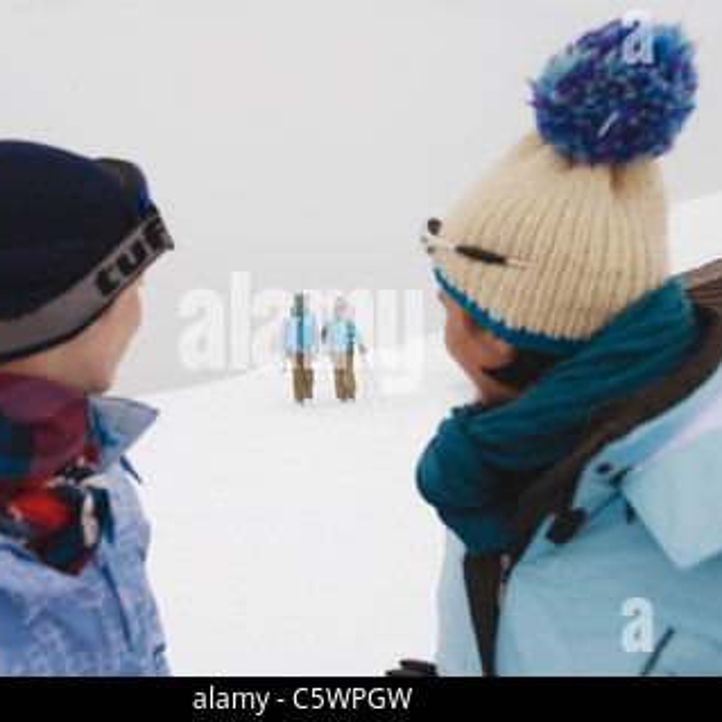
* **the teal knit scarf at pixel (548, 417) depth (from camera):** 0.63 meters
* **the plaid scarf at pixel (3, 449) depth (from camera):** 0.59 meters
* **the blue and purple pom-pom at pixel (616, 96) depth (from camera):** 0.64 meters
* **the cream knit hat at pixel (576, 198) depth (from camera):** 0.65 meters
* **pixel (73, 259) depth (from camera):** 0.66 meters
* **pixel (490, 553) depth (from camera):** 0.74 meters
